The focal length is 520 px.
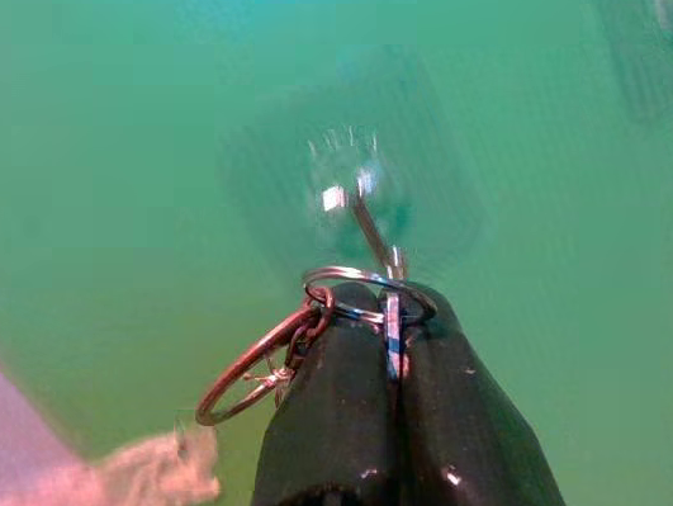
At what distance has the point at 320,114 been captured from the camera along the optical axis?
139 mm

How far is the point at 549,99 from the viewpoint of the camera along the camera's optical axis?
0.487ft

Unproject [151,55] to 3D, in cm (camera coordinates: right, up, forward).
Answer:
(-4.6, 4.9, 12.9)

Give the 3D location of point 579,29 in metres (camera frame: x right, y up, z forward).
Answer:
(0.068, 0.062, 0.144)

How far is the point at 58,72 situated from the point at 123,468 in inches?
4.65

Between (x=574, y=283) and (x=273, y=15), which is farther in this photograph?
(x=574, y=283)

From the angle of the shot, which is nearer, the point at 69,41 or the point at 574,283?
the point at 69,41

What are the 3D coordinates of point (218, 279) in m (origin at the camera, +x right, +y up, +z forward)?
(-0.034, -0.008, 0.148)

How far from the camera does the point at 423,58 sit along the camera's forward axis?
0.140 meters

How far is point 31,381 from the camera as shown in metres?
0.149

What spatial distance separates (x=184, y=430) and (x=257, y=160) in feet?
0.288

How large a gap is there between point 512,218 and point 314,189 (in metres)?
0.061

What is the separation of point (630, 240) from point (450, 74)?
0.082 meters

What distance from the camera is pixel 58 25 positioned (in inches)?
4.83

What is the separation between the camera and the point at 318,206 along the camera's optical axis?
5.74 inches

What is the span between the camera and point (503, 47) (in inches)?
5.60

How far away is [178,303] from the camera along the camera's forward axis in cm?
14.8

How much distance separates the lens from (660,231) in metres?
0.167

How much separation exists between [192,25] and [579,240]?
0.129m

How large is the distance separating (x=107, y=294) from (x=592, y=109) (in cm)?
15.0
